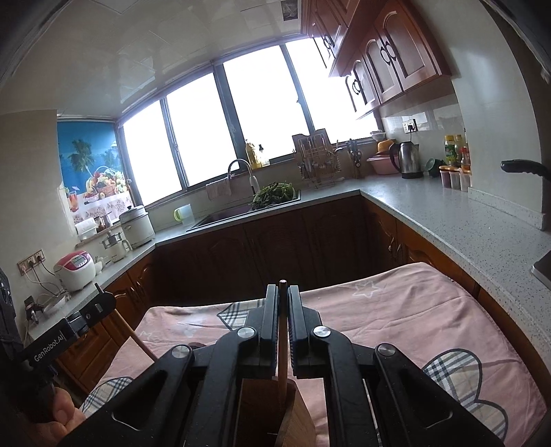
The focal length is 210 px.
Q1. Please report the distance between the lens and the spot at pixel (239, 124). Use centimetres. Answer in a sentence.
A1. The camera is separated from the spot at pixel (239, 124) by 173 cm.

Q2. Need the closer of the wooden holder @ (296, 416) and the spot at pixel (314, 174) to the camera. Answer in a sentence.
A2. When the wooden holder @ (296, 416) and the spot at pixel (314, 174) are compared by distance to the camera, the closer is the wooden holder @ (296, 416).

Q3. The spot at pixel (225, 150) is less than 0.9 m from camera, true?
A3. no

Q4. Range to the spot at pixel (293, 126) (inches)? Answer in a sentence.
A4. Relative to the camera, the spot at pixel (293, 126) sits at a depth of 67 in.

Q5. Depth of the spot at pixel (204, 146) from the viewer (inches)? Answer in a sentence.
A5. Along the camera's viewing axis, the spot at pixel (204, 146) is 72 in out.

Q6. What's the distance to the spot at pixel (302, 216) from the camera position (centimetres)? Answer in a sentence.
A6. The distance from the camera to the spot at pixel (302, 216) is 120 cm.

